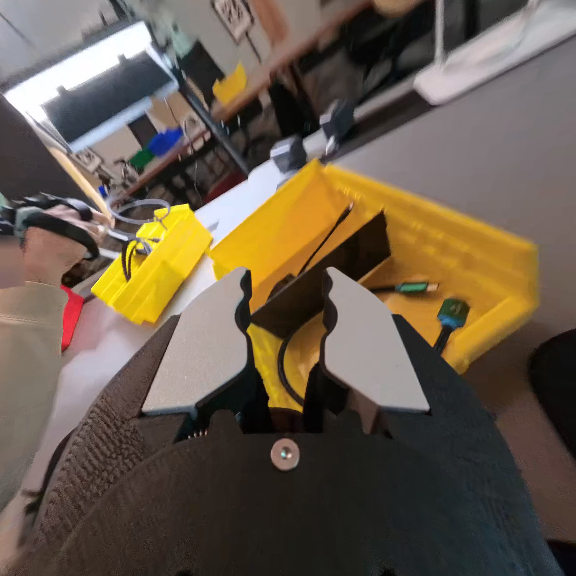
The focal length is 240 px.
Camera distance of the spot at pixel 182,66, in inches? Depth: 94.2 in.
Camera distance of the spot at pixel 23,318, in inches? Depth: 12.9 in.
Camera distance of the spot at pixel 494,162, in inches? Depth: 12.4 in.
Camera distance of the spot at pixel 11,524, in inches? Depth: 16.3 in.
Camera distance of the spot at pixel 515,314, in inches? Depth: 7.1 in.
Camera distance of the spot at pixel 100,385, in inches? Depth: 21.2 in.
